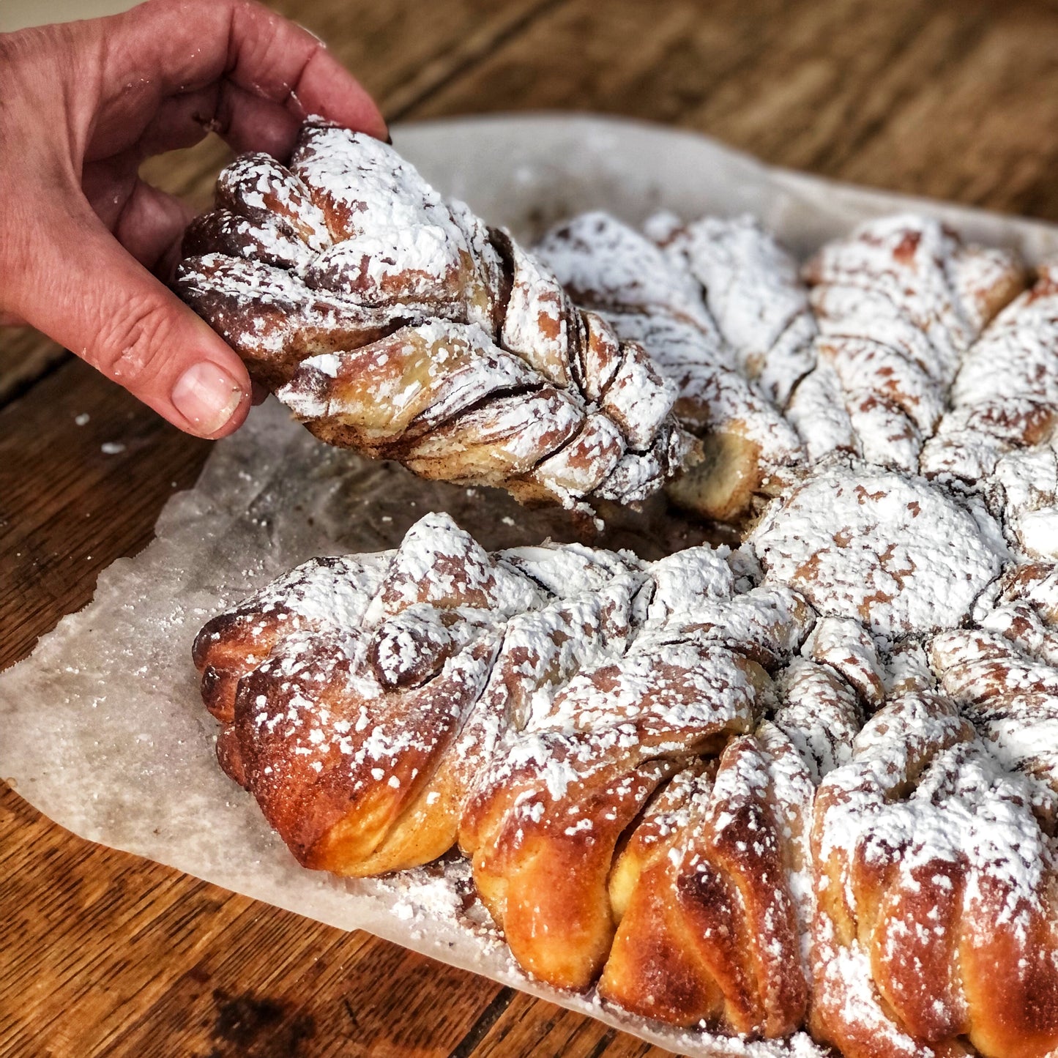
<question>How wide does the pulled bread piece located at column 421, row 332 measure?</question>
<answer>Something like 2.2 inches.</answer>
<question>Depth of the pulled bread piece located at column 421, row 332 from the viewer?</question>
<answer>16.2 inches from the camera.</answer>
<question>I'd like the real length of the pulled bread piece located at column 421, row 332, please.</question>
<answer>Roughly 4.5 inches.</answer>
